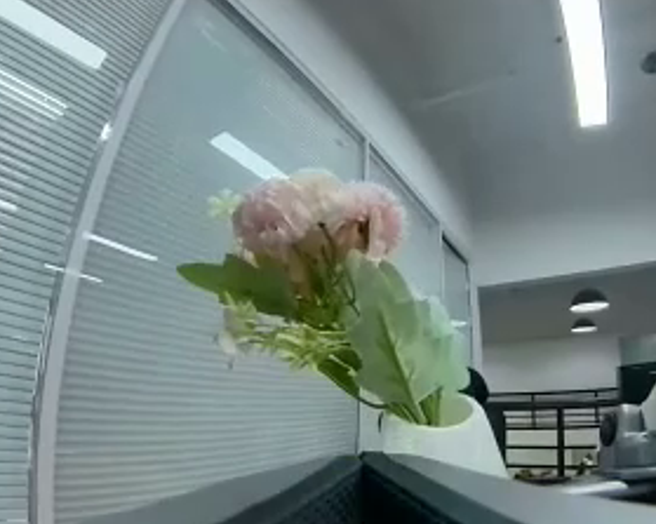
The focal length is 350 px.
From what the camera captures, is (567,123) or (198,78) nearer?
(198,78)

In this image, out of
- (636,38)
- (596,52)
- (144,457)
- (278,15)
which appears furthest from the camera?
(636,38)

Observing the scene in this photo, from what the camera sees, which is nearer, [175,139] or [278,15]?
[175,139]

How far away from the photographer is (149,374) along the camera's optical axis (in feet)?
2.419

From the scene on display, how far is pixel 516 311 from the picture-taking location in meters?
5.774

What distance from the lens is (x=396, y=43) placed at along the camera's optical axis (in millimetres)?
2441

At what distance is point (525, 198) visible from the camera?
3.273m

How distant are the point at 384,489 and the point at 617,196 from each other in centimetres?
389.2

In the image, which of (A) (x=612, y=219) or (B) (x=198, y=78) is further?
(A) (x=612, y=219)

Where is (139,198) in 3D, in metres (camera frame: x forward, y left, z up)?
(0.788, 0.446, 0.151)

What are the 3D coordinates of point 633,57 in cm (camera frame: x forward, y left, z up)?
(209.2, -247.3, 171.2)

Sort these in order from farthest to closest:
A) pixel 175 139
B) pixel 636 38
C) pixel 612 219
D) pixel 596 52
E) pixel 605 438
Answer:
pixel 612 219 > pixel 636 38 > pixel 596 52 > pixel 175 139 > pixel 605 438

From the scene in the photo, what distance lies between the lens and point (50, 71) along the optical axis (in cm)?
62.3

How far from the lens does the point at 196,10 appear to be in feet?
3.223

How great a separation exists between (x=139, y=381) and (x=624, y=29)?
3.576 m

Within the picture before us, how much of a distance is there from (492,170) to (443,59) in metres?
1.492

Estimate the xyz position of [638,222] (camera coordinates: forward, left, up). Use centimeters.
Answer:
(258.1, -283.4, 38.5)

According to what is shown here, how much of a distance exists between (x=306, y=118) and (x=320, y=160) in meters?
0.184

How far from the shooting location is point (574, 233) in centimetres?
289.1

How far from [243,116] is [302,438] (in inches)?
41.97

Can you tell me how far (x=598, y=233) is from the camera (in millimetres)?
2766

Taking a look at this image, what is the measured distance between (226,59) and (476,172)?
324.8 cm

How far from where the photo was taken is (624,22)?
1.865 meters
